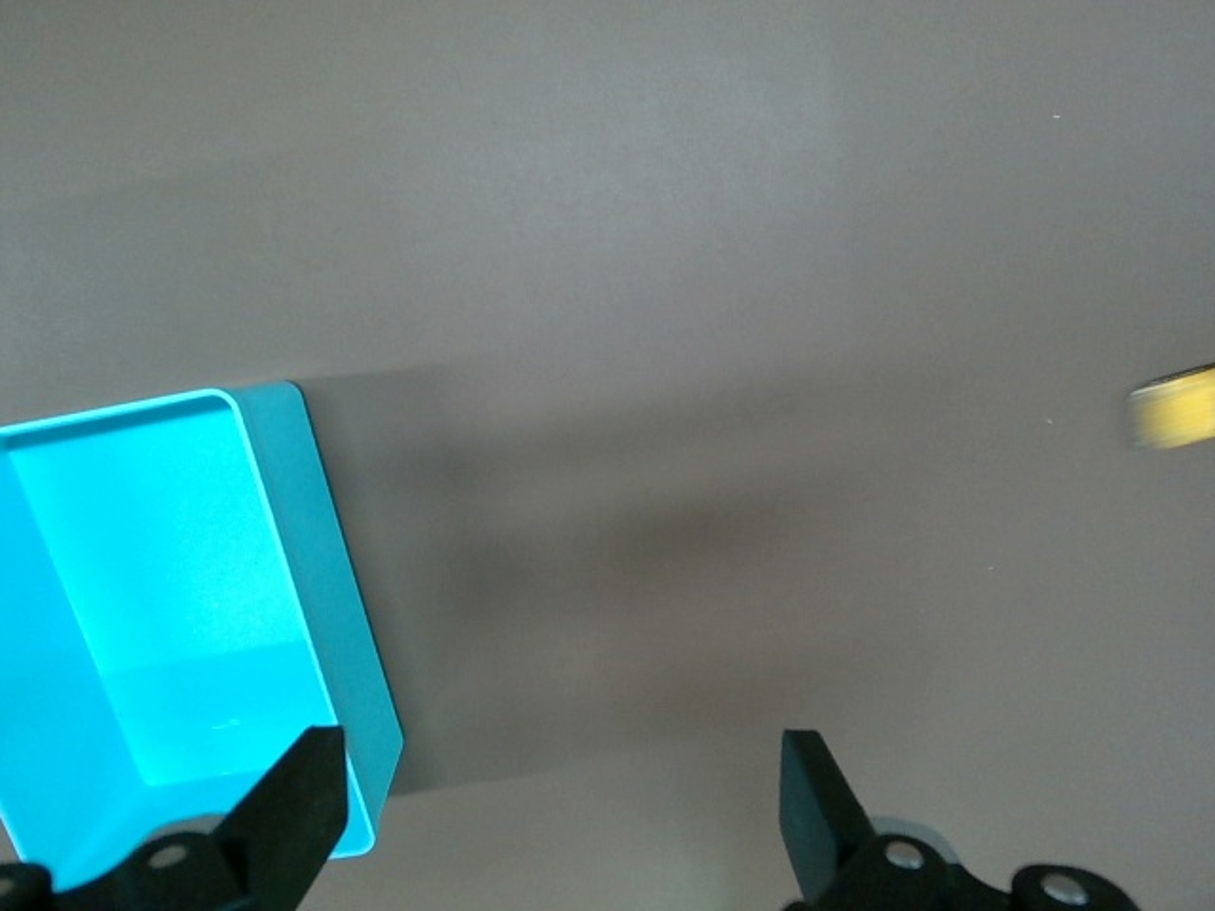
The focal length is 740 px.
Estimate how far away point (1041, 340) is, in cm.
50.2
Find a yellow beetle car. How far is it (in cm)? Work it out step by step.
Pixel: (1177, 409)
Edges: (1166, 376), (1184, 446)
Size in the image = sqrt((1184 - 1166)^2 + (446 - 376)^2) = 72 px
Physical size ≈ 5.3 cm
Distance = focal length * physical size / size in the image = 740 * 5.3 / 72 = 54.5 cm
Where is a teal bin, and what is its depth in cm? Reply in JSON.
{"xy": [171, 570], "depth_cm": 55.1}
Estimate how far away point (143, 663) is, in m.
0.570
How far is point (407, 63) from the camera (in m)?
0.467
